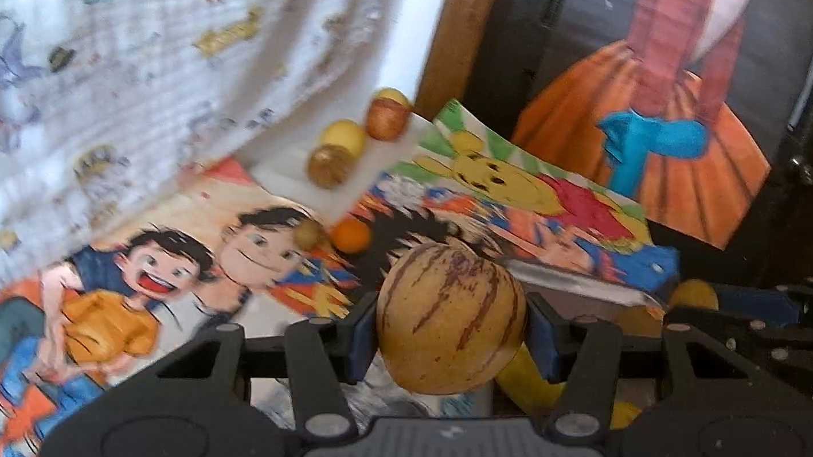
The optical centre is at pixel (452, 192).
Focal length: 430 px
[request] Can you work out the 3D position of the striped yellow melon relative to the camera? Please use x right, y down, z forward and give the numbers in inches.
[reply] (0.0, 1.3, 4.6)
